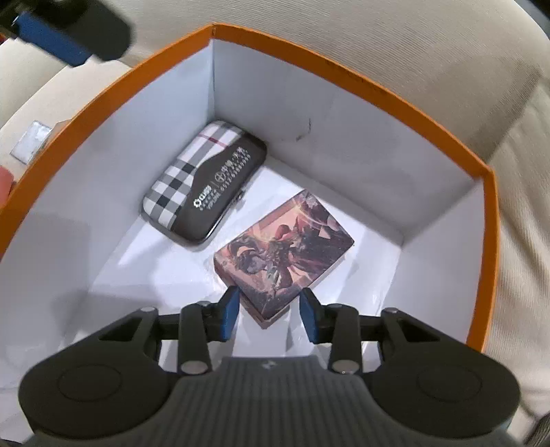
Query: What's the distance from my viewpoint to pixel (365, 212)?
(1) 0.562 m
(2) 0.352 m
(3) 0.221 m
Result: (3)
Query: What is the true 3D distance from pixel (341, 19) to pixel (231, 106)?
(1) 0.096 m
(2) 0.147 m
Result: (2)
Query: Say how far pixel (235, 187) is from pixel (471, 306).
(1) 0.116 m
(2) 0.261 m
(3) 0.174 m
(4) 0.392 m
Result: (3)
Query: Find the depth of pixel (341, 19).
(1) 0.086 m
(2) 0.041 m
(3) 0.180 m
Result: (3)
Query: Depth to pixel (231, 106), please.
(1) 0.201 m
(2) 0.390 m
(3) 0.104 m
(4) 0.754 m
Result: (1)
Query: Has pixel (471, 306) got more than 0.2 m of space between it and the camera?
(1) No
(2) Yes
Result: (1)
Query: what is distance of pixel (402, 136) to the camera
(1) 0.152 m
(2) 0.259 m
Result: (1)
